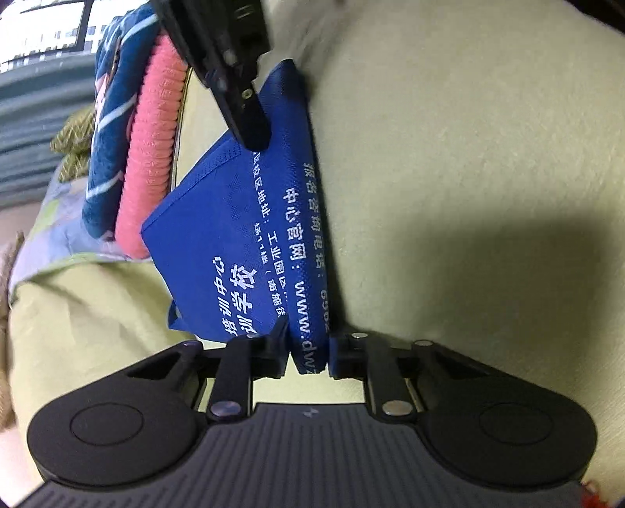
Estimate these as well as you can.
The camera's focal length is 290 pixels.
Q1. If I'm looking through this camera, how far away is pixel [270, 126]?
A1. About 0.145 metres from the camera.

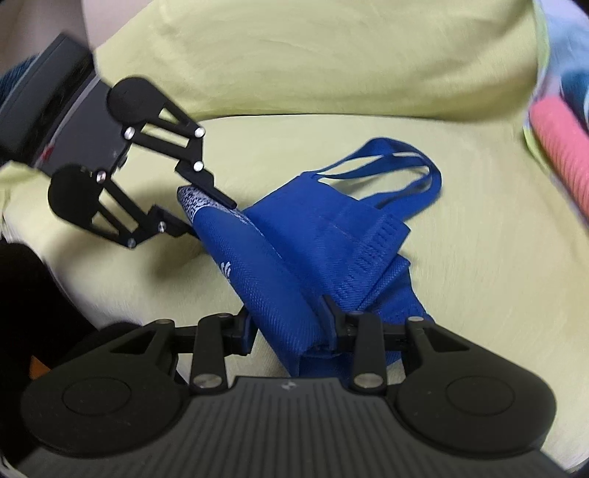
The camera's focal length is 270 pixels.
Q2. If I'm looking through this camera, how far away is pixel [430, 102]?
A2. About 0.460 metres from the camera.

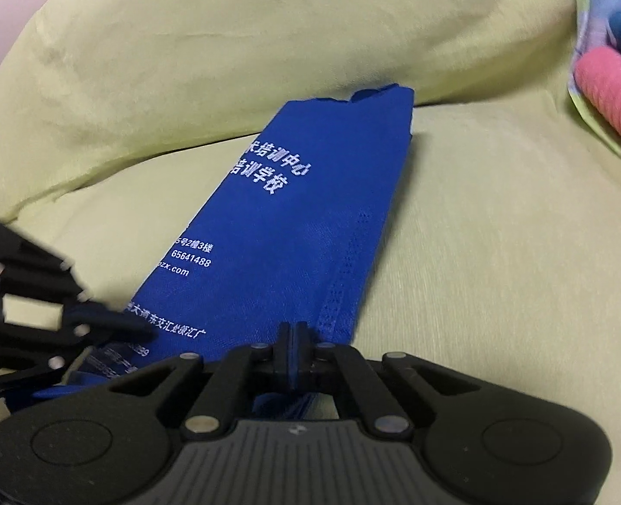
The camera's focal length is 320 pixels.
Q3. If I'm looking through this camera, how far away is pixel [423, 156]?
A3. About 0.300 metres from the camera.

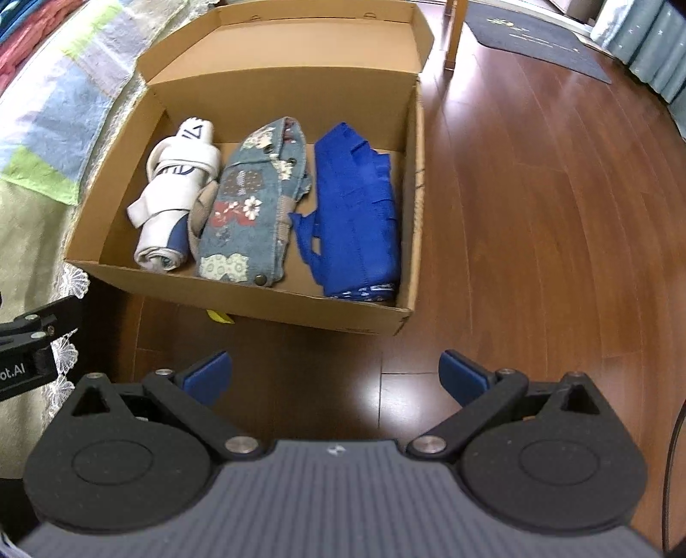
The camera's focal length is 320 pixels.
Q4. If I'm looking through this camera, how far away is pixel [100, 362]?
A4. About 0.544 metres from the camera.

